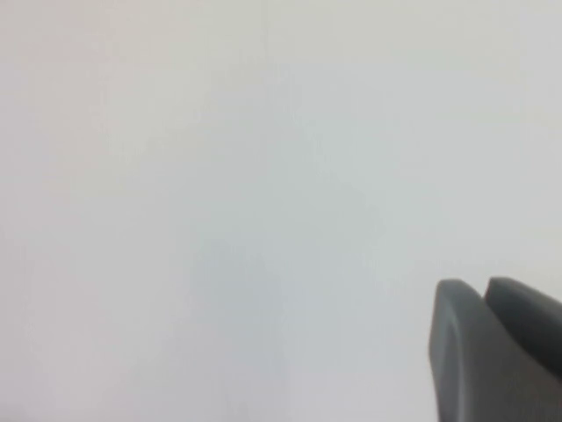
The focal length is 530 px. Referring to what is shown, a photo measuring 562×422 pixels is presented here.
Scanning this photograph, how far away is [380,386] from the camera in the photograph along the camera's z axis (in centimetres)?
51.3

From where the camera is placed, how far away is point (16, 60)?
1.720 ft

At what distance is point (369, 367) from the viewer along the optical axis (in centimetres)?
51.2

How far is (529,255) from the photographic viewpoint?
1.557 ft

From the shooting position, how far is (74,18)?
510 millimetres
